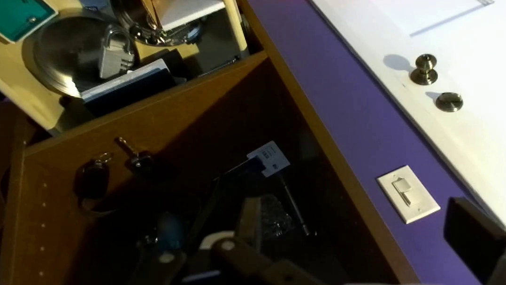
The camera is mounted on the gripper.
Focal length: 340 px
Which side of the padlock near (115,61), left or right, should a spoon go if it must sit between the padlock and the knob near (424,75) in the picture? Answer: Right.
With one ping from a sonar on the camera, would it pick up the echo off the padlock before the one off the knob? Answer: Yes.
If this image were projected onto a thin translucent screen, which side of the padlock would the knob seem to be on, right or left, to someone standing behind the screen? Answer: Left.
